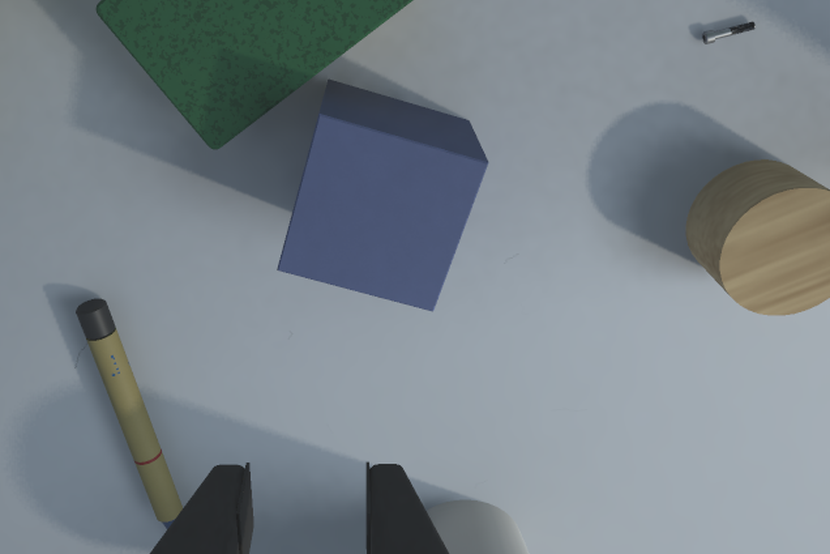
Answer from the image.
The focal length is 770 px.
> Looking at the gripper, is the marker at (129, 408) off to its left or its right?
left
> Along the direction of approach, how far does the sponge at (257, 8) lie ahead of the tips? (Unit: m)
~0.134 metres
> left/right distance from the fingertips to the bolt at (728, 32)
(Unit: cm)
14.5 centimetres to the right
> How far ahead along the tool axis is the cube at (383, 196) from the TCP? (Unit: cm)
~11.1 centimetres
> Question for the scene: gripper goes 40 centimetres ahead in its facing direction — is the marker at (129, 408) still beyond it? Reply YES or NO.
NO
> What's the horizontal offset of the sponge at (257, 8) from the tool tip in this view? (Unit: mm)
22 millimetres to the left
